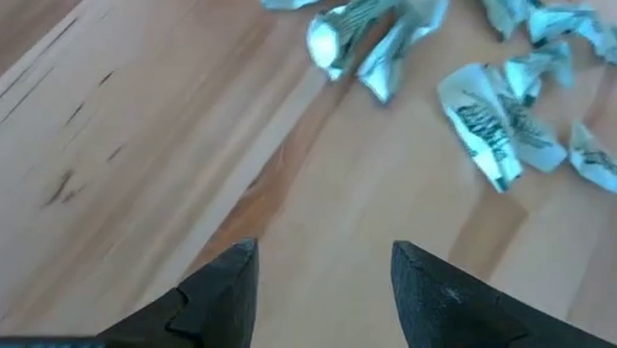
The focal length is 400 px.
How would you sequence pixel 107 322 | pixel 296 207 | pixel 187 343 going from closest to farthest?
1. pixel 187 343
2. pixel 107 322
3. pixel 296 207

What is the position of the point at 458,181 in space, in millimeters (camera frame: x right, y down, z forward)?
(70, 4, 187)

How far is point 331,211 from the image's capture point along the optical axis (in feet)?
0.53

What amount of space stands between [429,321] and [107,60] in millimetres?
131

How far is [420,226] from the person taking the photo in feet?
0.58

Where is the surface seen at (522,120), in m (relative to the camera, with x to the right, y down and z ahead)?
(0.105, -0.026, 0.200)

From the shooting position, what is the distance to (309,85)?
165mm

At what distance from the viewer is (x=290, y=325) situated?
14.8 centimetres

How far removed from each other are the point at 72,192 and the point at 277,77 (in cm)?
8.6

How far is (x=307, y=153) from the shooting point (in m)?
0.16

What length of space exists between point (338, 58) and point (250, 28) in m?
0.04

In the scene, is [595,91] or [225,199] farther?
[595,91]

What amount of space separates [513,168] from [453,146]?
2.9 centimetres

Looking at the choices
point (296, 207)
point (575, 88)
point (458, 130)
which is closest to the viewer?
point (296, 207)

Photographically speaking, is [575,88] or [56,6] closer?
[56,6]

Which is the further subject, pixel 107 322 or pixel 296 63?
pixel 296 63

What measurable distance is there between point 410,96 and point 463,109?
27 millimetres

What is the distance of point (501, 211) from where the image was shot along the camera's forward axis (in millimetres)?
195

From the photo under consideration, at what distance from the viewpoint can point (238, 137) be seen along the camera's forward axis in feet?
0.49

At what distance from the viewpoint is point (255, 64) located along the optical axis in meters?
0.16

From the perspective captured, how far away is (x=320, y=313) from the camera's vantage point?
15.3 centimetres

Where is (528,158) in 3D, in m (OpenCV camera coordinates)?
(0.110, -0.008, 0.203)

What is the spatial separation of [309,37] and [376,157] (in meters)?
0.06
